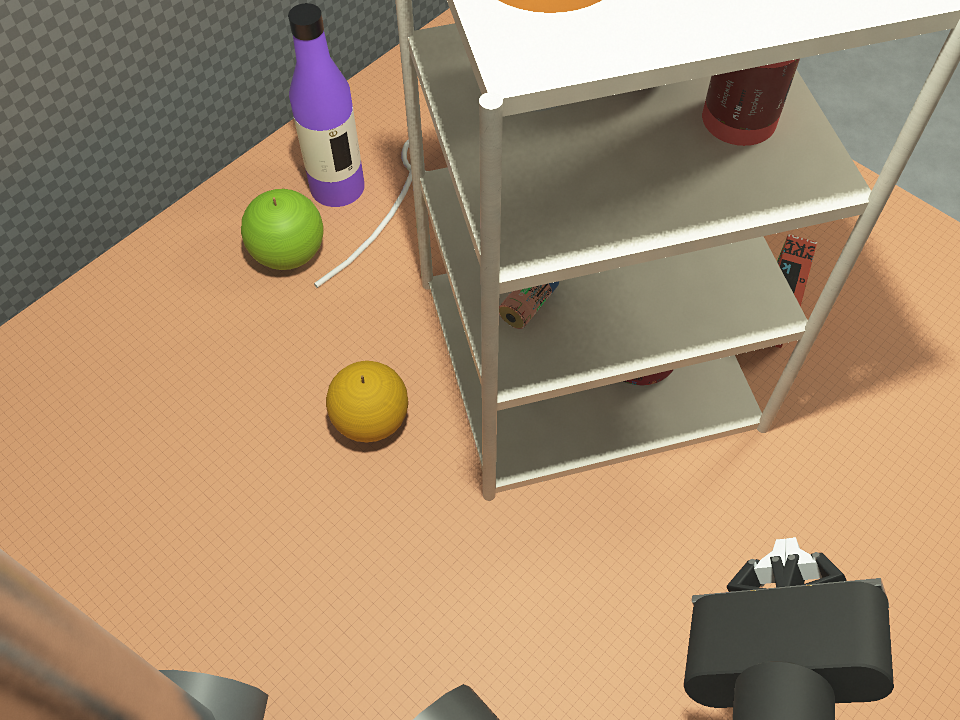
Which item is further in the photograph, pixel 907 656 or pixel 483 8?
pixel 907 656

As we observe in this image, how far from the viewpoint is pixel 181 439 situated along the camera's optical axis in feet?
3.08

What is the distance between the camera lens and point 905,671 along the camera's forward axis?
821mm

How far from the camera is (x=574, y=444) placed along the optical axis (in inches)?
36.15

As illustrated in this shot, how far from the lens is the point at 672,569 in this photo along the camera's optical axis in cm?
86.8

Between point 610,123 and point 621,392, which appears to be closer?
point 610,123

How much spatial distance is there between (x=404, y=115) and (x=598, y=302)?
0.46 meters

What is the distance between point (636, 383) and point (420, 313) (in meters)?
0.23

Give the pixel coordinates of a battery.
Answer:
(525, 304)

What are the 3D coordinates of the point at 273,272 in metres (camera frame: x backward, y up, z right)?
(-1.038, 0.091, -0.214)

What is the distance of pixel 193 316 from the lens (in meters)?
1.01

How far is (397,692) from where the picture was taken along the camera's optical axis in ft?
2.67

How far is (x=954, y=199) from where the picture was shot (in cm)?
212.4

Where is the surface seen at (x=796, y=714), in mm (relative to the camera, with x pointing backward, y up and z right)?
(-531, -188, 168)

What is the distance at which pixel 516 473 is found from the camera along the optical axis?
2.963 ft

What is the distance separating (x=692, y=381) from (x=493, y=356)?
1.064 ft

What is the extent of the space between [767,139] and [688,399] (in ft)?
1.03

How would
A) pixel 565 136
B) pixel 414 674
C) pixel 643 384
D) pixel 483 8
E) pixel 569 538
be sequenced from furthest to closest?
pixel 643 384 > pixel 569 538 > pixel 414 674 > pixel 565 136 > pixel 483 8
